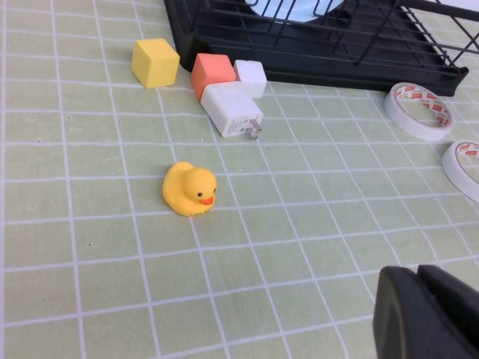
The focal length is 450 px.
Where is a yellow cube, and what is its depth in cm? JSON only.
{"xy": [155, 63], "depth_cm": 45.6}
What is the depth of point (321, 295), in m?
0.379
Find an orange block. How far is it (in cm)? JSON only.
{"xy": [212, 69], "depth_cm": 47.4}
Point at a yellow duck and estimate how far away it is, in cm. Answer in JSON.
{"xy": [188, 185], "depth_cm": 36.8}
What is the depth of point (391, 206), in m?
0.475
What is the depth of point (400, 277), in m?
0.103
